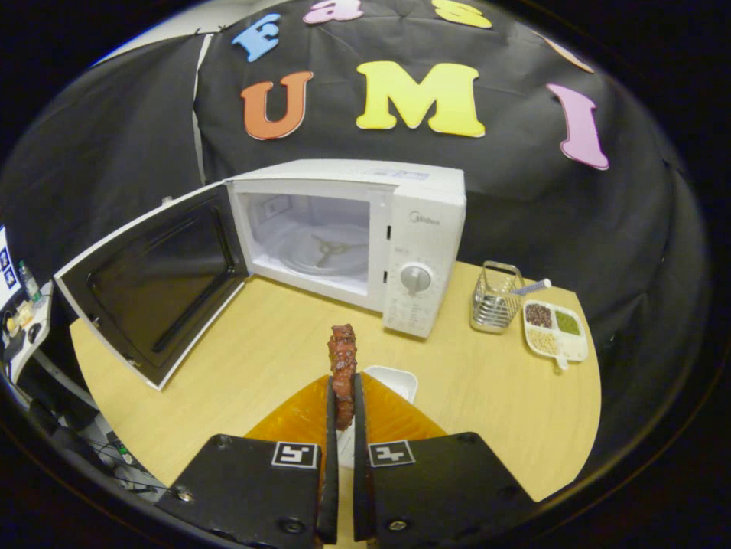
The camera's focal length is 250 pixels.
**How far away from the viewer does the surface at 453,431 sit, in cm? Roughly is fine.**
25 cm

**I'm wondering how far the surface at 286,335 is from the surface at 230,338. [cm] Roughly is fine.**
10 cm

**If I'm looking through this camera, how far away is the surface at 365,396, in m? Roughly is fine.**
0.11 m

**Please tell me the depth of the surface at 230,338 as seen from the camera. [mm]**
373 mm

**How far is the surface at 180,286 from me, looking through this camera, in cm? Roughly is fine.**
33 cm

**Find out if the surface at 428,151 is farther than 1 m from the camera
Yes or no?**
no

